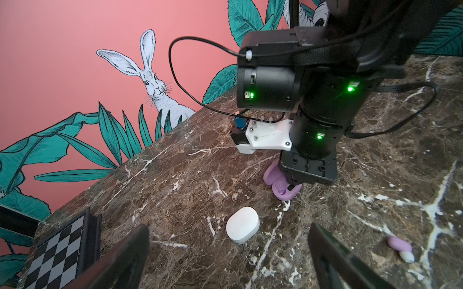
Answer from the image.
* **the open lilac case located at (290, 196) horizontal side vs hand:** right
* **TCP approach distance the white earbud located at (406, 257):** 2.1 inches
* **the closed white case located at (242, 228) distance (gripper tips):** 7.7 inches
* **Aim at the white earbud located at (406, 257) image vertical direction:** down
* **the open lilac case located at (290, 196) forward distance from tips along the approach axis:** 5.9 inches
* **the white earbud located at (406, 257) L/R of the jaws:** right
